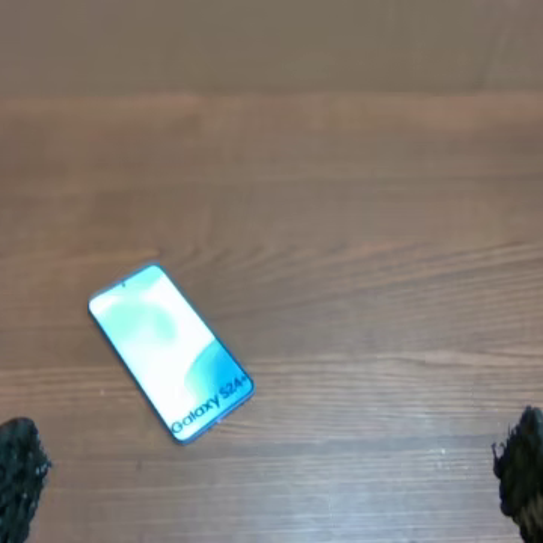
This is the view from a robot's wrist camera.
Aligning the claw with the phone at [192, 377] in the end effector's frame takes 7.2 cm to the left and 17.8 cm down.
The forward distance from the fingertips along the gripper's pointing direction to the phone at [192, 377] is 24.6 cm.
